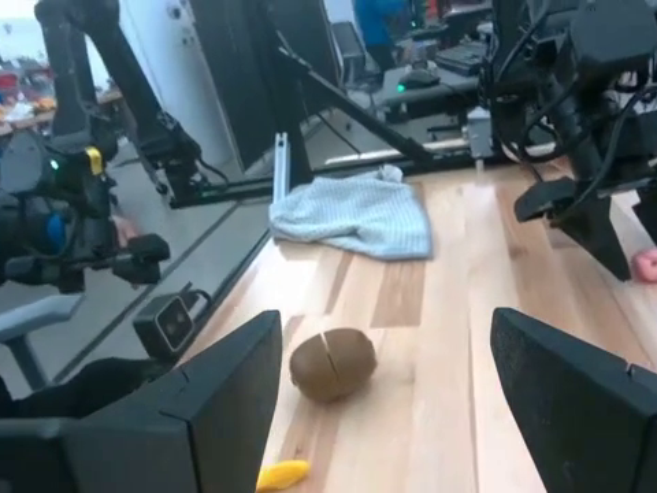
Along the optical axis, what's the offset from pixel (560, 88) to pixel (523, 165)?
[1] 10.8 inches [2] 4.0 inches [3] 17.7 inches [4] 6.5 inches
1
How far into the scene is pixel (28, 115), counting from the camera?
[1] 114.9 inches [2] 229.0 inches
1
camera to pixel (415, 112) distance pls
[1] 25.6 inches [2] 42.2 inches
2
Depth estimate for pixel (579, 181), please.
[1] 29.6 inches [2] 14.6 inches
2
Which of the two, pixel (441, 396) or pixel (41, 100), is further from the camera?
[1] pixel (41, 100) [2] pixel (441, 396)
1
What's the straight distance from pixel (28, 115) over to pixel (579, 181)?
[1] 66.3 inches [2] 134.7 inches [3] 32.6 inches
2
